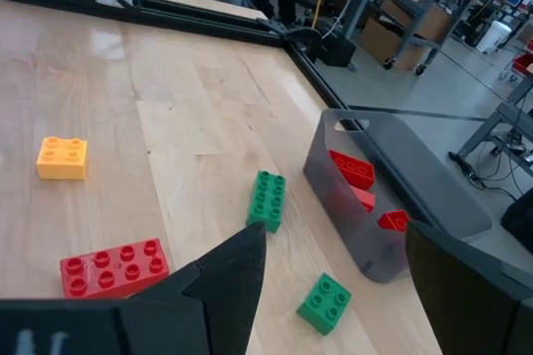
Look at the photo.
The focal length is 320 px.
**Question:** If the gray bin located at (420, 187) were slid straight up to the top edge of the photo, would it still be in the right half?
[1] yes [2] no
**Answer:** 1

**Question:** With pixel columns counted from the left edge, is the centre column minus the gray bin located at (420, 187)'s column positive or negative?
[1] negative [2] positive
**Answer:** 1

